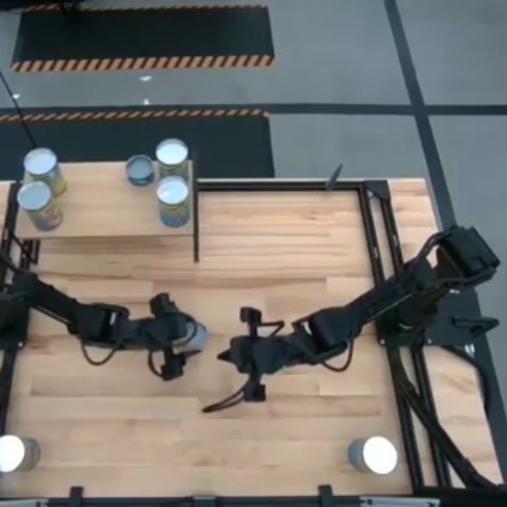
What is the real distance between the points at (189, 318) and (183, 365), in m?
0.12
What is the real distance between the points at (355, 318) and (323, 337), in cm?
6.5
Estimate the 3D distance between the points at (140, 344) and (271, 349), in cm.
23.4
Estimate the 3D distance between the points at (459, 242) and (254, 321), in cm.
38.3
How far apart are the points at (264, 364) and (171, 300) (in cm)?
28.1
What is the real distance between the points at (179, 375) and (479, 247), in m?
0.57
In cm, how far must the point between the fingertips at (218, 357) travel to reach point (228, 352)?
3.6
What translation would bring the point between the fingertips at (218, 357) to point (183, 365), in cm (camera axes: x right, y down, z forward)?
-7.3, 1.0, -2.9
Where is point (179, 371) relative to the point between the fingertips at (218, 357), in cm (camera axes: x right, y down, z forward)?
-8.1, 1.9, -4.2
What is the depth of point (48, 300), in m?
0.74
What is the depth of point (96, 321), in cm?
82.7
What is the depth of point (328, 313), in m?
0.77
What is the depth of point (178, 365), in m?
0.90
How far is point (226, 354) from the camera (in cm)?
91.5
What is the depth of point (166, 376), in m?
0.91
